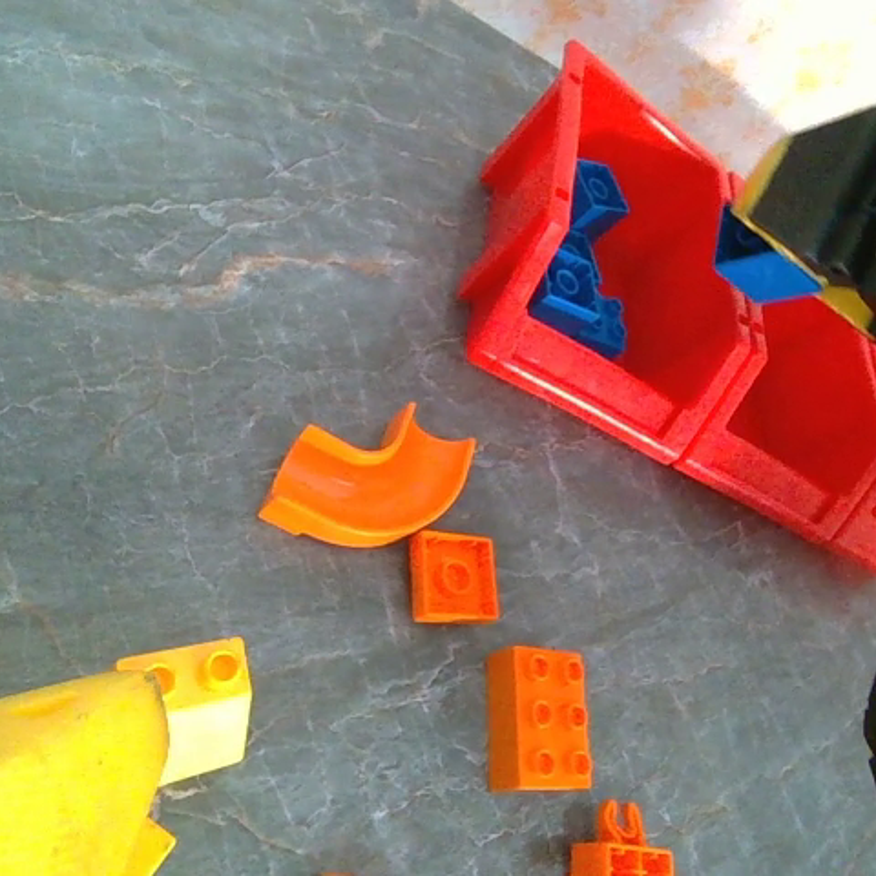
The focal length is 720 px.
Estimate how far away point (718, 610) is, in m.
0.37
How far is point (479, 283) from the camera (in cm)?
33.4
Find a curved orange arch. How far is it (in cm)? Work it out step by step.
Position in the image: (342, 493)
Edges: (295, 440), (442, 514)
Size in the image = sqrt((442 - 295)**2 + (514 - 440)**2) = 165 px
Physical size ~ 5.9 cm
Distance from the camera = focal length * physical size / size in the image = 720 * 5.9 / 165 = 25.7 cm
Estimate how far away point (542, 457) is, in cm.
33.7
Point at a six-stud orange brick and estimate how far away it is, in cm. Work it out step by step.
Position in the image: (537, 712)
Edges: (538, 648), (541, 788)
Size in the image = sqrt((541 - 538)**2 + (788 - 648)**2) = 140 px
Physical size ~ 4.6 cm
Distance from the camera = focal length * physical size / size in the image = 720 * 4.6 / 140 = 23.7 cm
